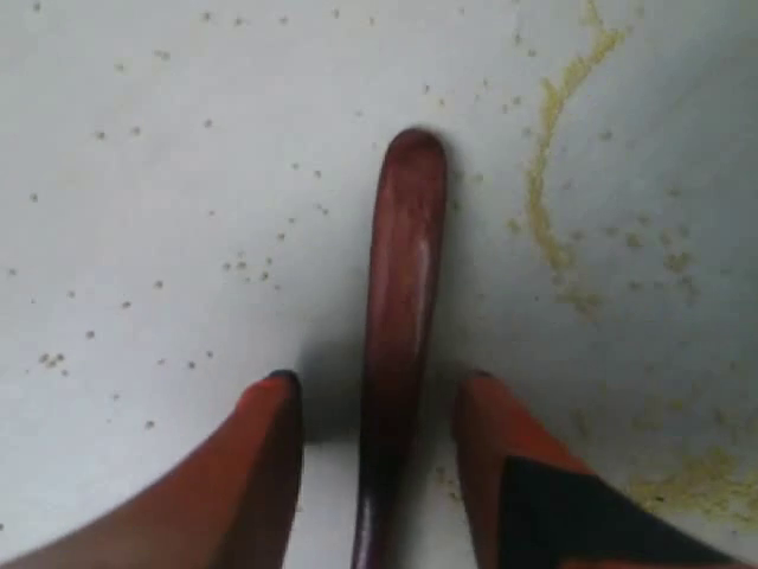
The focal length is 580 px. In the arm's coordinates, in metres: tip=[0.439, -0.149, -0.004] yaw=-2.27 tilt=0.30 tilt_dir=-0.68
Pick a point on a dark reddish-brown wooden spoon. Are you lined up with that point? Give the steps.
Dark reddish-brown wooden spoon: pixel (409, 213)
Going straight down, the gripper lands at: (385, 414)
Gap right in the image ~ 0.005 m
Gap up in the image ~ 0.041 m
Image right, in the arm's axes = (cos(yaw), sin(yaw)) = (cos(-2.27), sin(-2.27)) = (-0.644, -0.765)
Image up, in the arm's axes = (-sin(yaw), cos(yaw)) = (0.765, -0.644)
Move = gap right * image right + gap up * image up = 0.005 * (-0.644, -0.765) + 0.041 * (0.765, -0.644) = (0.028, -0.030) m
Target = tip + move = (0.439, -0.149) + (0.028, -0.030) = (0.467, -0.179) m
Length of the move = sqrt(0.028**2 + (-0.030)**2) = 0.041 m
Lined up (within 0.02 m)? 0.041 >= 0.02, so no
